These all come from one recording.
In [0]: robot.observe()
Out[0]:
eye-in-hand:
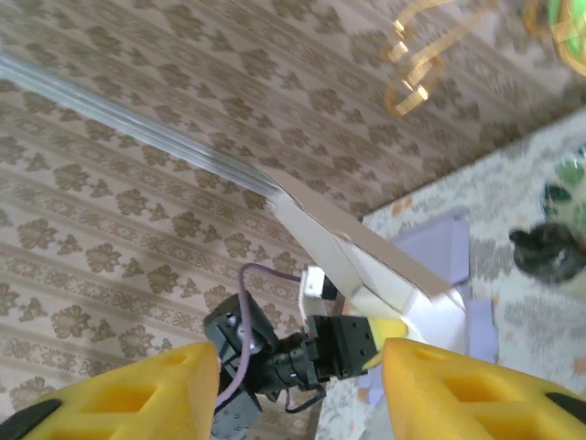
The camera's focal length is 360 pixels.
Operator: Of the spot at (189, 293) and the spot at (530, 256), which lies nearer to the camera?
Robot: The spot at (530, 256)
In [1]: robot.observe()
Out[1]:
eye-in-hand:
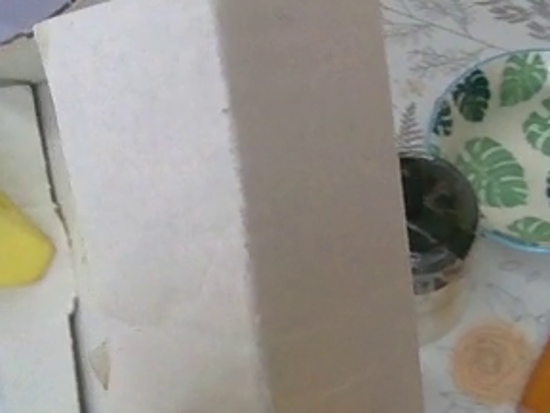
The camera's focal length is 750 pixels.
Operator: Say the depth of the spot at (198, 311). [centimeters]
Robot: 8.8 cm
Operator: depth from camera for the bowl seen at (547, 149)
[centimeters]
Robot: 43.8 cm
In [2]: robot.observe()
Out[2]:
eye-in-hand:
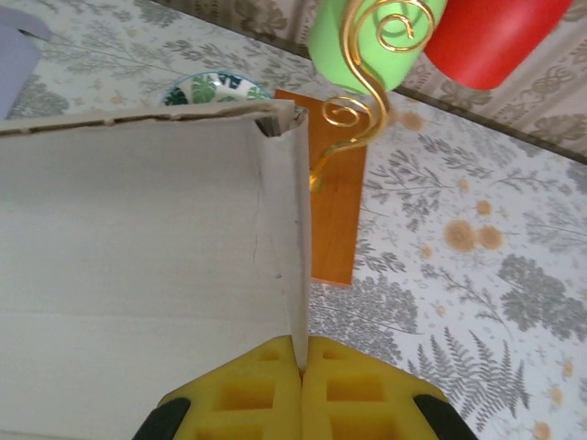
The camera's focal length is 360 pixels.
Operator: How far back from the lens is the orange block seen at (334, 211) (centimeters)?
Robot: 38.7 cm
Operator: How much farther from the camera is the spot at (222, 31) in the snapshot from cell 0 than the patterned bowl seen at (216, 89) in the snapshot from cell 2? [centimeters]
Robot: 19.8 cm
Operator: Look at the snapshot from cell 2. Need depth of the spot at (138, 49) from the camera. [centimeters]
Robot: 42.0 cm
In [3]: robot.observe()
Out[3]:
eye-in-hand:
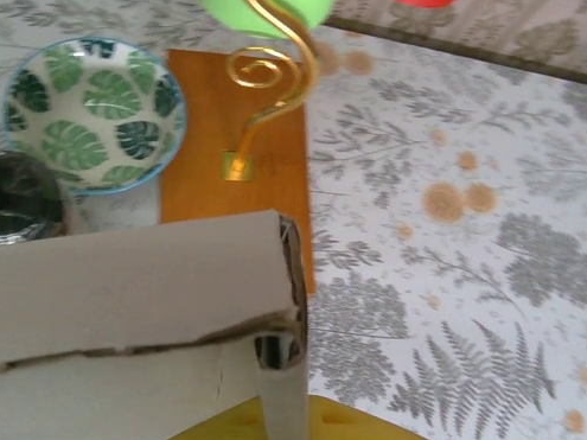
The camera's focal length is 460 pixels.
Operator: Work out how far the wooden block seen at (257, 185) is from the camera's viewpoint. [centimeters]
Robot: 37.7 cm
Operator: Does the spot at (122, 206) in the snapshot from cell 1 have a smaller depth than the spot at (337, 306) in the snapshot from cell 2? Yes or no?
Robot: Yes
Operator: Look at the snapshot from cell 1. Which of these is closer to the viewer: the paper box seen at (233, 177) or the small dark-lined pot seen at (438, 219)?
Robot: The paper box
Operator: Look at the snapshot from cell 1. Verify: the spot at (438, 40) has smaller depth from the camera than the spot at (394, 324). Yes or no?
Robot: No
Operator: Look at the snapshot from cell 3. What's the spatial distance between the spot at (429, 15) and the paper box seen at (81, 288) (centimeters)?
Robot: 48.7 cm
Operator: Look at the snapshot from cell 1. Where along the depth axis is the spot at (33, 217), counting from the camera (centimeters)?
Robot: 25.5 cm
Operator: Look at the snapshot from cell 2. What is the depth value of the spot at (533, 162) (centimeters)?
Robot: 48.5 cm
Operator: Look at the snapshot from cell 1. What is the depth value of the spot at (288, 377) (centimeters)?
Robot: 8.6 cm
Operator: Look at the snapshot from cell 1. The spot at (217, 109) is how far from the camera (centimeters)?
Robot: 7.9 cm
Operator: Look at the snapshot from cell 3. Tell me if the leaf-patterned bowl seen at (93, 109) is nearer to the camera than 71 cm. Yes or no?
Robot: Yes
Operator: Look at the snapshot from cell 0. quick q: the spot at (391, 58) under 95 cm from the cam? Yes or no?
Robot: Yes
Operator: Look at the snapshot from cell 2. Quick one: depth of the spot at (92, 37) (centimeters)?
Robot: 41.4 cm
